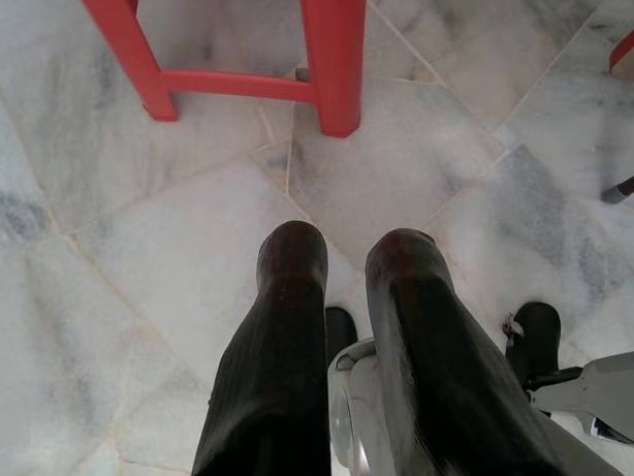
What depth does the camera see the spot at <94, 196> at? 647 millimetres, roughly.
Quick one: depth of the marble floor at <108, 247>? I'd estimate 639 millimetres.
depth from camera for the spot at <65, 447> It's about 612 millimetres away.
